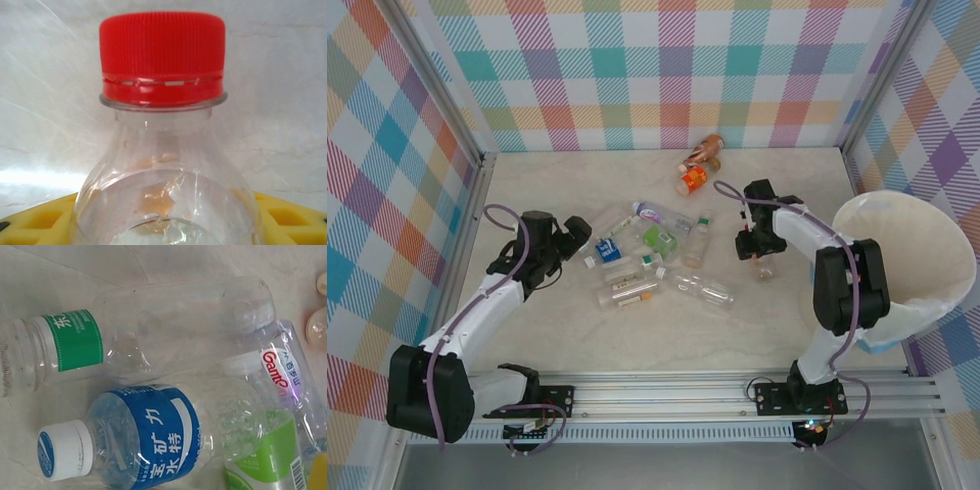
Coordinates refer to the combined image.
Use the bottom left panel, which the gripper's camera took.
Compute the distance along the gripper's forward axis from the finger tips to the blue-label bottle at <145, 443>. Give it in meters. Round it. I'd say 0.07 meters.
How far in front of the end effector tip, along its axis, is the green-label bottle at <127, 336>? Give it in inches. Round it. It's 4 inches.
